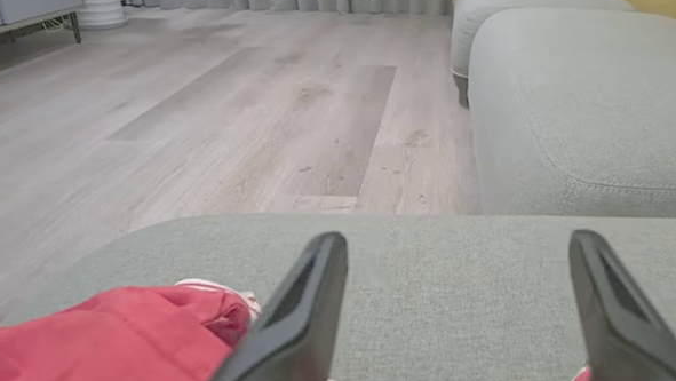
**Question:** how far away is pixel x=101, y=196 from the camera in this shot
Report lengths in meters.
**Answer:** 1.353 meters

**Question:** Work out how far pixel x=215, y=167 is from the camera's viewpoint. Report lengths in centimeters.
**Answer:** 146.2 centimeters

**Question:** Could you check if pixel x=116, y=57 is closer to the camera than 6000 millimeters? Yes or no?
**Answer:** yes

